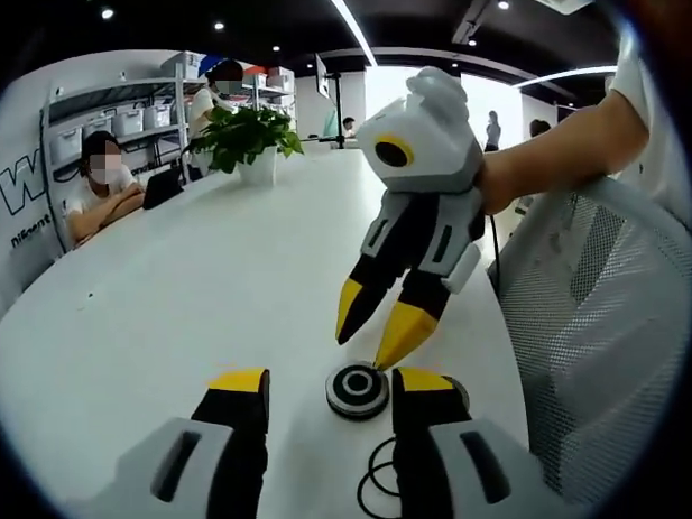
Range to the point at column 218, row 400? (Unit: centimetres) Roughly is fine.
Maybe 7 centimetres.
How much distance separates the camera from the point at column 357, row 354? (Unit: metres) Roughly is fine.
0.18 metres, roughly.
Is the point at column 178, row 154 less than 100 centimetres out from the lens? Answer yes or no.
No.
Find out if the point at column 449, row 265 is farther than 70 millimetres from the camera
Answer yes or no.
Yes.
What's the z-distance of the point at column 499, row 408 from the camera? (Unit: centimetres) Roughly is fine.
Close to 12 centimetres.
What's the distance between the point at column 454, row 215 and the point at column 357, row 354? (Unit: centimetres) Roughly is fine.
Around 13 centimetres, point to point.
